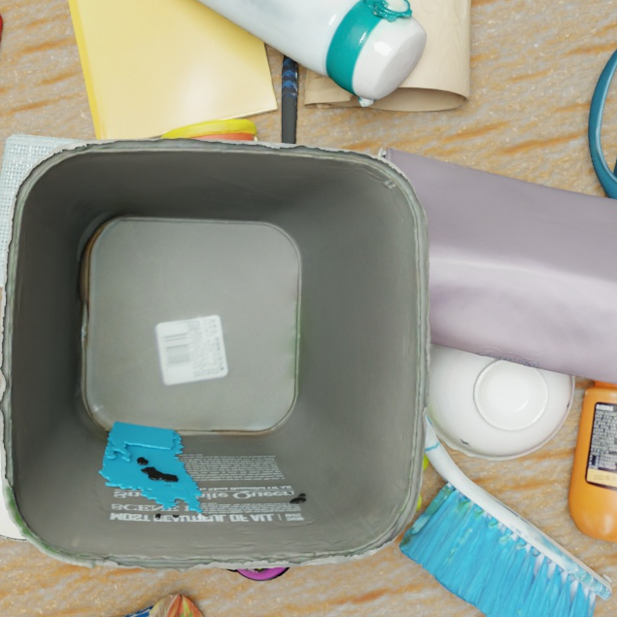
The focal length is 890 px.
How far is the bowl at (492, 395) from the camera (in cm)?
64.1
